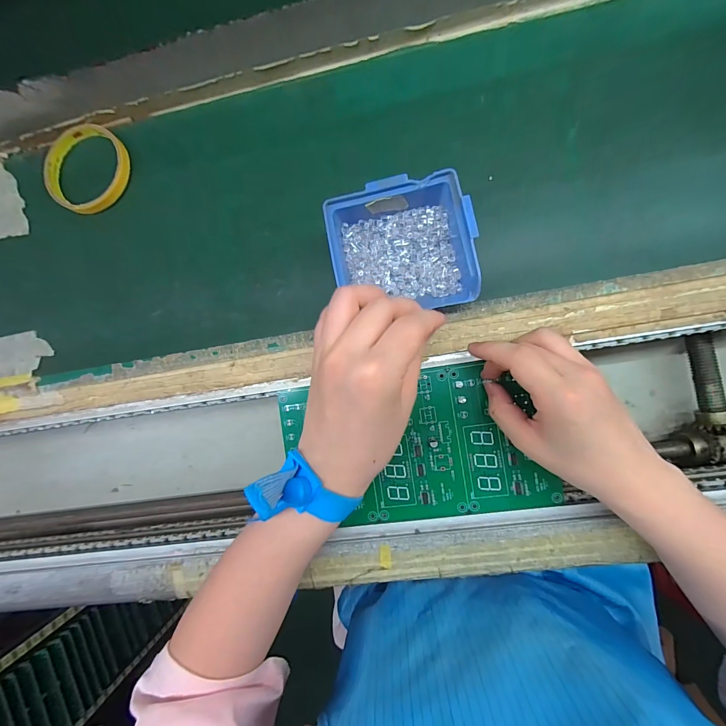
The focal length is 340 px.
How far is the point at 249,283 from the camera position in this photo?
0.311 m

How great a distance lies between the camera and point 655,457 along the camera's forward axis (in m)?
0.226

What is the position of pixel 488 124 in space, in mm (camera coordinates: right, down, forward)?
(105, -200, 289)

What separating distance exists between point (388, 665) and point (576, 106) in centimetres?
44.6

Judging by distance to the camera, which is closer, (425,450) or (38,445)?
(425,450)

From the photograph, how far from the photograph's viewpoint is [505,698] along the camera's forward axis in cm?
19.8

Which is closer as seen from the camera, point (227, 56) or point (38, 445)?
point (227, 56)

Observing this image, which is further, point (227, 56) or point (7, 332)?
point (7, 332)

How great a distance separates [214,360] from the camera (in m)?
0.311

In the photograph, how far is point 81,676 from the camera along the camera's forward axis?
58.7 cm

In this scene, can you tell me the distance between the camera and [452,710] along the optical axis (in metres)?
0.195

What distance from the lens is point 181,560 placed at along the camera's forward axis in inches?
12.38

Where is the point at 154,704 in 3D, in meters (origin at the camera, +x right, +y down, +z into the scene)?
(-0.132, 0.218, 0.219)

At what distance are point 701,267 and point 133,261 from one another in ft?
1.596

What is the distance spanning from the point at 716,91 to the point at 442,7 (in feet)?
0.729

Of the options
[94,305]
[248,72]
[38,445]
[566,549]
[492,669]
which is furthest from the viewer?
[38,445]

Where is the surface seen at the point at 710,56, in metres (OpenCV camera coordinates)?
(0.267, -0.235, 0.264)

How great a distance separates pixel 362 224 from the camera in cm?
28.5

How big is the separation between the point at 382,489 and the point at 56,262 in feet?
1.287

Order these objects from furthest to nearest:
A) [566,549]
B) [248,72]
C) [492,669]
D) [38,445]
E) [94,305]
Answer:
1. [38,445]
2. [94,305]
3. [248,72]
4. [566,549]
5. [492,669]

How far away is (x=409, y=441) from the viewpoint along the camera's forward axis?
0.299 meters

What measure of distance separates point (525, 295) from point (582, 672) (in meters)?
0.248

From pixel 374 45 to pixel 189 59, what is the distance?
156 mm
